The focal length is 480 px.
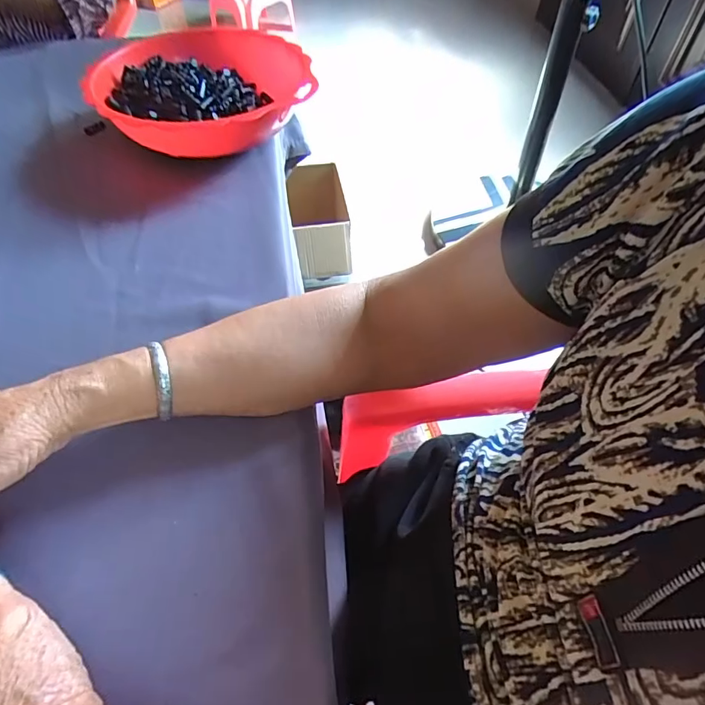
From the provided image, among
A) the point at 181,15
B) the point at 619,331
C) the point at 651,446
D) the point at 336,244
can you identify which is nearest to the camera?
the point at 651,446

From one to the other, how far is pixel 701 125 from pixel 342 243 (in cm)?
93.3

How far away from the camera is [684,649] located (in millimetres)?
166

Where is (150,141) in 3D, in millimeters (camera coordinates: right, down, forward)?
(-209, -217, 497)

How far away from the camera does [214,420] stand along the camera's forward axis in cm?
34.2

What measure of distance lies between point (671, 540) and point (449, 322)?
18.8 centimetres

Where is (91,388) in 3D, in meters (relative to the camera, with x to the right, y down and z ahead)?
(-0.158, 0.022, 0.292)

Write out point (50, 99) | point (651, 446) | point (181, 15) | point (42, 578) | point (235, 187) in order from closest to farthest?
point (651, 446)
point (42, 578)
point (235, 187)
point (50, 99)
point (181, 15)

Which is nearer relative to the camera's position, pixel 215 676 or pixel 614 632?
pixel 614 632

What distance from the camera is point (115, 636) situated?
272 millimetres

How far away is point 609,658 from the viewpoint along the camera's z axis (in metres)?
0.190

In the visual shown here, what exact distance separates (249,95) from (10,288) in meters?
0.342

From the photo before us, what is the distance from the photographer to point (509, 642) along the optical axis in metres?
0.228

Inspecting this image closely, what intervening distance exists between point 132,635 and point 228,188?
1.357ft

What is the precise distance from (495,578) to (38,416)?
0.270 m

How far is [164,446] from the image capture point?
330mm

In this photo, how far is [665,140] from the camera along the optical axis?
0.635ft

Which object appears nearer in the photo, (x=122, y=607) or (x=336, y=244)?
(x=122, y=607)

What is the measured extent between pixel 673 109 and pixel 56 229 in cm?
51.0

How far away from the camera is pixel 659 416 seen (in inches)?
7.41

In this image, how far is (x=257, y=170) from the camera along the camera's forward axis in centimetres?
53.6

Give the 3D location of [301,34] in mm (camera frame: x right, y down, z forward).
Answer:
(-236, -1474, 2230)

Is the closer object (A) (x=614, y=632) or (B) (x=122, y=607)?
(A) (x=614, y=632)
